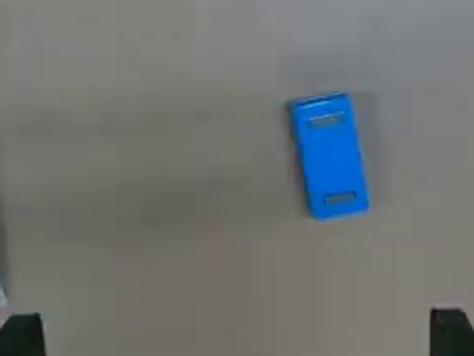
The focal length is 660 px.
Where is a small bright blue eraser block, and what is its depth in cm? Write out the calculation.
Location: (323, 120)
Edge pixels: (319, 97), (342, 214)
Span in the image = √((342 − 319)² + (214 − 97)²) = 119 px
Physical span ≈ 10.9 cm
Depth = focal length × physical span ÷ span in the image = 660 × 10.9 ÷ 119 = 60.5 cm
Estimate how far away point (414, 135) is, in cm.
61.4
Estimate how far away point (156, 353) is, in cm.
64.1
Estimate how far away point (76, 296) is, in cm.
63.4
